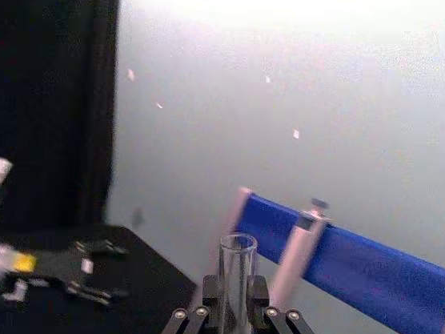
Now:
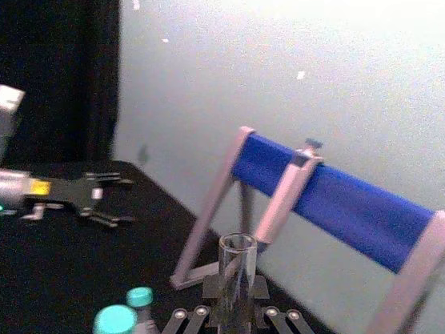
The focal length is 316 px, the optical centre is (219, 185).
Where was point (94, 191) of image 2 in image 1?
[84, 264]
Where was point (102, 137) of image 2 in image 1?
[95, 203]
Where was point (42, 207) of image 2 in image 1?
[24, 285]
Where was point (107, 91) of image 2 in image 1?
[101, 157]
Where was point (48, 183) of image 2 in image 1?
[33, 257]
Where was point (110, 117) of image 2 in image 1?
[104, 182]
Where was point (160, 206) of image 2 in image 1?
[155, 274]
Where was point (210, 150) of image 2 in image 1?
[207, 213]
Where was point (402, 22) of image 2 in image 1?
[393, 82]
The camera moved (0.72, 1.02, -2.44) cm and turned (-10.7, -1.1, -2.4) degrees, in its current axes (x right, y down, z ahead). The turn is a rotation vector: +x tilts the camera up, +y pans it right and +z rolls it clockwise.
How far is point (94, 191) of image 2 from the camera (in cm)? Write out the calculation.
Same point in image 1: (84, 264)
Lens distortion: small
Without the rotation = (84, 264) rotated by (10.7, 1.1, 2.4) degrees = (93, 198)
Disparity in y = 198 - 191 = 7 px, too small to triangulate
Depth ≈ 47.5 cm
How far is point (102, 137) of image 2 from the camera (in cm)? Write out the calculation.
Same point in image 1: (95, 203)
Lens distortion: small
Without the rotation = (95, 203) rotated by (10.7, 1.1, 2.4) degrees = (102, 139)
Disparity in y = 139 - 137 = 2 px, too small to triangulate
Depth ≈ 108.5 cm
